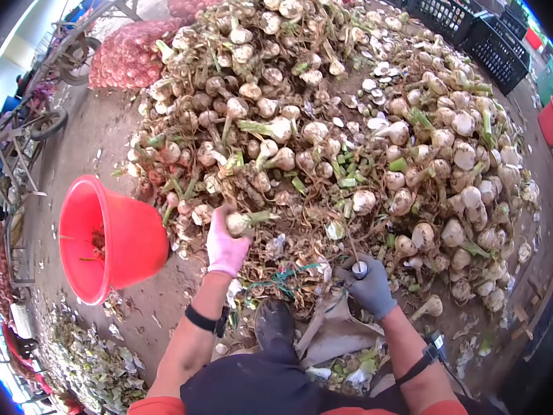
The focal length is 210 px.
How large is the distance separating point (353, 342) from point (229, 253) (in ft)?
1.195

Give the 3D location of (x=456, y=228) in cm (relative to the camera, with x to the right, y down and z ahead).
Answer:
(38.2, 4.5, 32.9)

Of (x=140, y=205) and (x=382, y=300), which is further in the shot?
(x=140, y=205)

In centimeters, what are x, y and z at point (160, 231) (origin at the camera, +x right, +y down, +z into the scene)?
(-31.0, 6.5, 50.9)

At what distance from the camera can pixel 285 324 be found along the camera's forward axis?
1.456 feet

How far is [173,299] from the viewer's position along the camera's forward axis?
1.764 ft

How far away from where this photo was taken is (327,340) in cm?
42.6

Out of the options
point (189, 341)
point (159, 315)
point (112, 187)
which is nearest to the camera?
point (189, 341)

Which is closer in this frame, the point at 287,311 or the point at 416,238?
the point at 416,238

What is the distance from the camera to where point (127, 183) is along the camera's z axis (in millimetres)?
623

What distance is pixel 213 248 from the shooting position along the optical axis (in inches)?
14.15

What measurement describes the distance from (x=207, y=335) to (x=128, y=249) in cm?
24.4

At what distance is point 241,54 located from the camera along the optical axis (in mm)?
396

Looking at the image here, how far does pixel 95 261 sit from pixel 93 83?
106.4 centimetres

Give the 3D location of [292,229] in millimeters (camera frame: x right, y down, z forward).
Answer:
(38, 51, 497)

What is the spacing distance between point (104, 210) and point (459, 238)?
2.382 feet

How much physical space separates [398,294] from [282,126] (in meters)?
0.504

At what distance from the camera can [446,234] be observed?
1.166ft

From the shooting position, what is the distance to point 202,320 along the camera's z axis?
0.977 feet

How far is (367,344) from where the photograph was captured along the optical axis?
15.79 inches

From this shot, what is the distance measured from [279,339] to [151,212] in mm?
462

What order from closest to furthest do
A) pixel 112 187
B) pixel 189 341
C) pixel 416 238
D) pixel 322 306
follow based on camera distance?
pixel 189 341 → pixel 416 238 → pixel 322 306 → pixel 112 187

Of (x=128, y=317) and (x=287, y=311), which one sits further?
(x=128, y=317)
